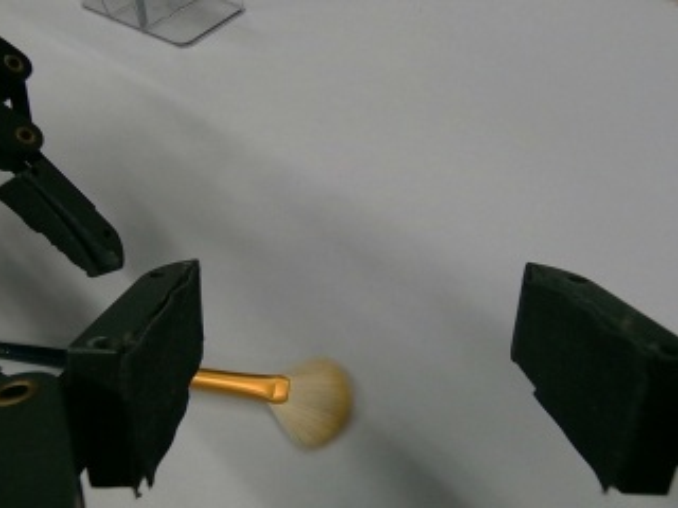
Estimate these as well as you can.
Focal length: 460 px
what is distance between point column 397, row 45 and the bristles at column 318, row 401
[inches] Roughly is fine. 9 in.
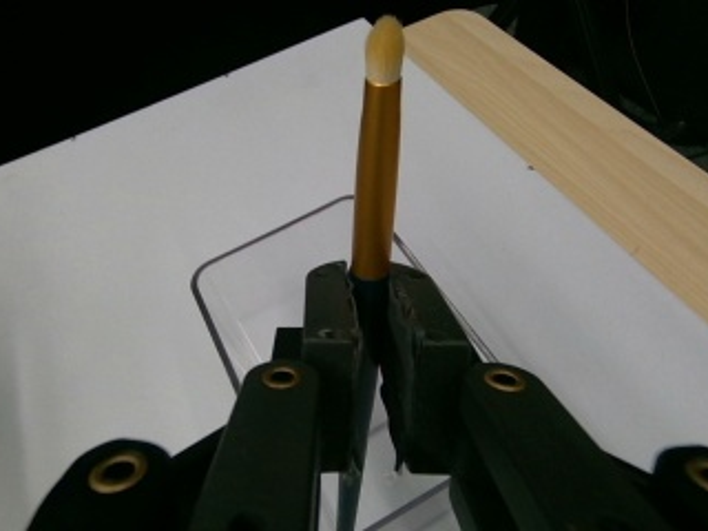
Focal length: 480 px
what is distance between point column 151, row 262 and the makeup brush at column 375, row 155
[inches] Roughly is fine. 9 in.
